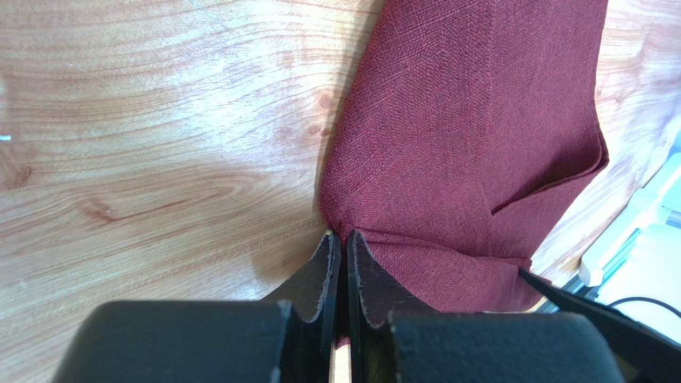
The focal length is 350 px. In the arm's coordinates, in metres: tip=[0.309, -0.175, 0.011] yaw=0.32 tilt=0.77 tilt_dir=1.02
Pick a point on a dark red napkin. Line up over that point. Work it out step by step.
Dark red napkin: at (469, 153)
Where the gripper would land: (334, 232)
Gap right in the picture ≈ 0.085 m
Gap up in the picture ≈ 0.024 m
Picture right, in the arm's axes = (cos(yaw), sin(yaw)) = (cos(0.32), sin(0.32)) = (0.949, 0.315)
Picture up, in the arm's axes = (-sin(yaw), cos(yaw)) = (-0.315, 0.949)
Move = gap right × picture right + gap up × picture up = 0.085 × (0.949, 0.315) + 0.024 × (-0.315, 0.949) = (0.073, 0.050) m
Goal = tip + move = (0.309, -0.175) + (0.073, 0.050) = (0.382, -0.125) m
Length of the move = √(0.073² + 0.050²) = 0.088 m
Lined up already (within 0.02 m)? 0.088 ≥ 0.02, so no
